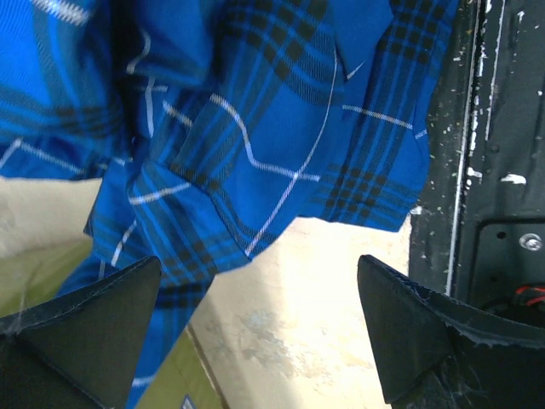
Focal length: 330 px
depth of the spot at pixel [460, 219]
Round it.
27 centimeters from the camera.

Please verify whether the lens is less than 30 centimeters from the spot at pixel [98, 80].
yes

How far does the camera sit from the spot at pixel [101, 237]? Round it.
I'd estimate 24 centimeters.

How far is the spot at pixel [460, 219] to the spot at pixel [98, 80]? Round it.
~27 centimeters

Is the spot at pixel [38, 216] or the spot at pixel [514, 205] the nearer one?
The spot at pixel [514, 205] is closest.

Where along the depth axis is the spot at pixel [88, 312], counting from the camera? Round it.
9 centimeters, roughly.

